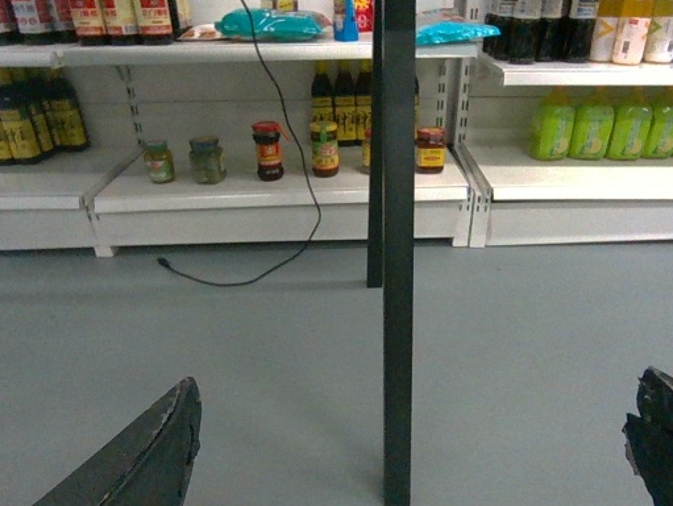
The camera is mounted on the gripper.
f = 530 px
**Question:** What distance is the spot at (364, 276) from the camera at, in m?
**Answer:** about 1.2 m

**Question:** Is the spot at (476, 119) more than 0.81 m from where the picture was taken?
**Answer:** yes

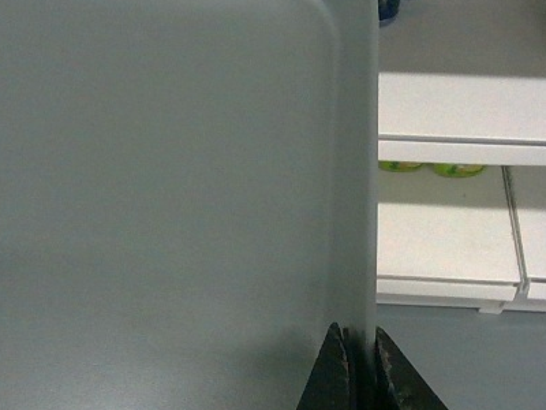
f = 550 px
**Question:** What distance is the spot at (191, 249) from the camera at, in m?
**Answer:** about 0.1 m

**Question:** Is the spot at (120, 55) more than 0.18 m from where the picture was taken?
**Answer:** no

